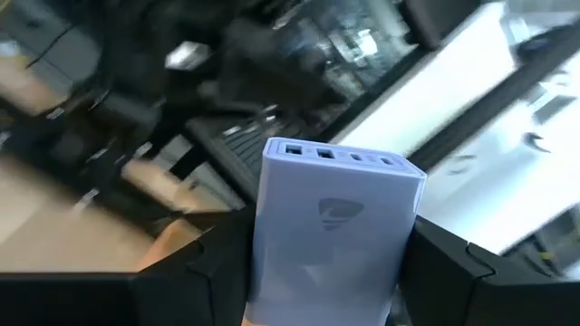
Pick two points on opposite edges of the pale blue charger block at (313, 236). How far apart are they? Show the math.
Real size ≈ 4.4 cm
Opposite edges: (255, 229), (405, 247)
Apparent size = sqrt((405 - 255)^2 + (247 - 229)^2) = 151 px
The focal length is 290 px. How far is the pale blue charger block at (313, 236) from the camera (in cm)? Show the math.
Distance from the camera = focal length * real size / apparent size = 290 * 4.4 / 151 = 8.5 cm
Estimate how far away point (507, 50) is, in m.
2.68
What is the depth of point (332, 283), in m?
0.09
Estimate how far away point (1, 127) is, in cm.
35.4
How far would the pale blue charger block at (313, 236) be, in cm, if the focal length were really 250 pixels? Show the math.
Distance from the camera = focal length * real size / apparent size = 250 * 4.4 / 151 = 7.3 cm
